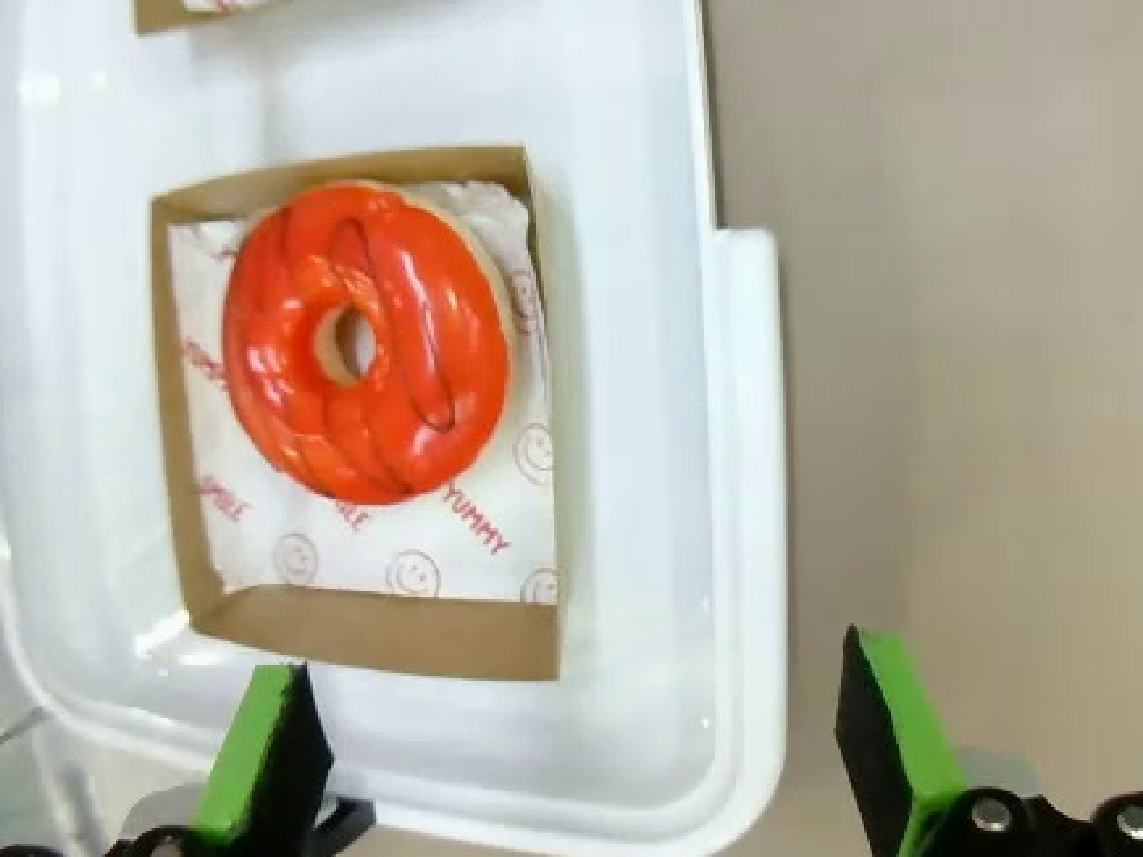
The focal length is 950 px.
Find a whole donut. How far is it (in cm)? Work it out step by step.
Location: (379, 437)
Edge pixels: (366, 182), (366, 503)
Size in pixels = 503 - 182 = 321 px
Real size: about 8.8 cm
Depth = focal length * real size / size in pixels = 950 * 8.8 / 321 = 26.0 cm
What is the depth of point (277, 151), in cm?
30.1
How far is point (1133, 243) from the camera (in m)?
0.21
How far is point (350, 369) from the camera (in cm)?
28.6
